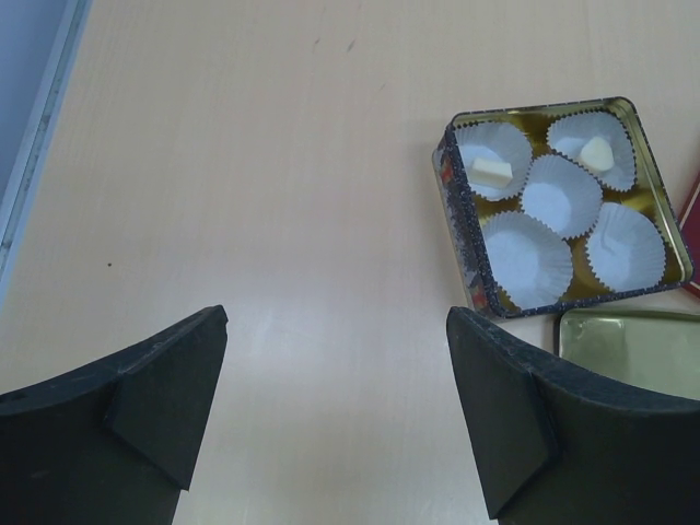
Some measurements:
From where the picture was taken, the square gold tin at (467,212) is about 33.7 centimeters away.
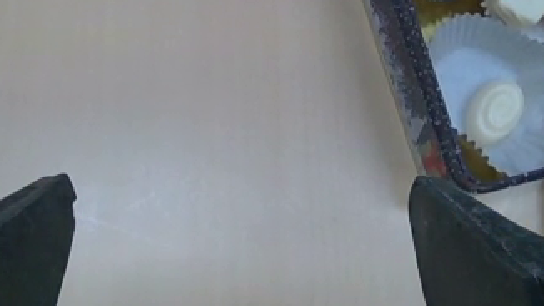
From where the picture was taken, the cream-white chocolate at (498,104) is about 33.4 centimeters away.
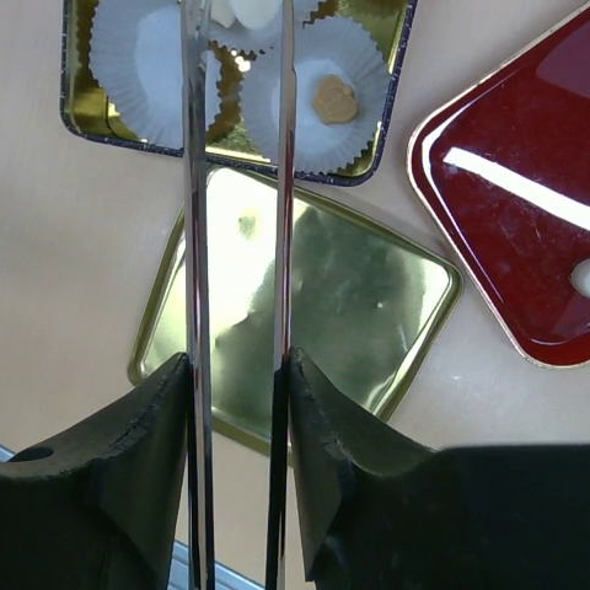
From where the picture was taken, the red tray is about 26.5 centimeters away.
